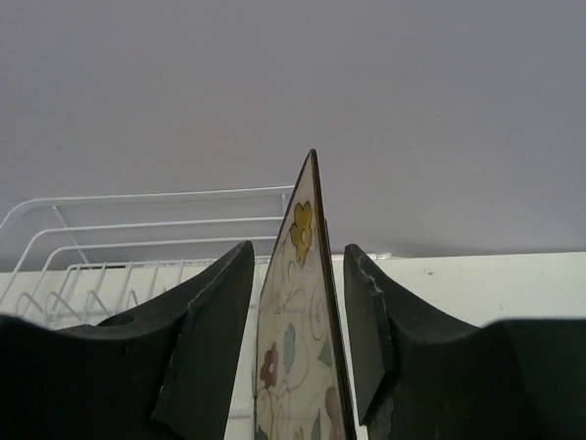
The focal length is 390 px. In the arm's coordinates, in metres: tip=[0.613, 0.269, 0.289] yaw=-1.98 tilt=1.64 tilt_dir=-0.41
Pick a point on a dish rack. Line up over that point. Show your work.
Dish rack: pixel (92, 258)
Going straight down, the gripper lands at: (315, 430)
Gap right in the image ≈ -0.260 m
Gap up in the image ≈ 0.172 m
Image right, in the arm's axes = (cos(yaw), sin(yaw)) = (cos(-1.98), sin(-1.98)) = (-0.398, -0.917)
Image up, in the arm's axes = (-sin(yaw), cos(yaw)) = (0.917, -0.398)
Move = gap right * image right + gap up * image up = -0.260 * (-0.398, -0.917) + 0.172 * (0.917, -0.398) = (0.261, 0.170) m
Goal = tip + move = (0.613, 0.269) + (0.261, 0.170) = (0.874, 0.439) m
Distance to move = sqrt(0.261^2 + 0.170^2) = 0.311 m
Lined up already (within 0.02 m)? 0.311 >= 0.02, so no
